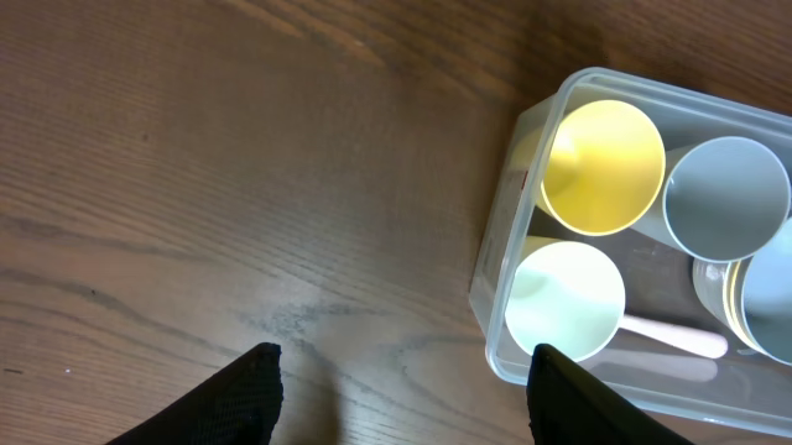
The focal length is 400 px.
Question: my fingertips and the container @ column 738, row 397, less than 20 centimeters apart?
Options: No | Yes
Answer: No

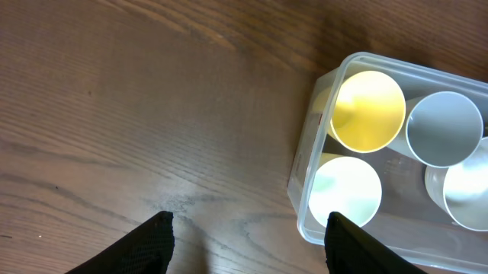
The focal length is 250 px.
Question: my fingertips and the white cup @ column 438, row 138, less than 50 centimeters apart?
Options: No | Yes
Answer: Yes

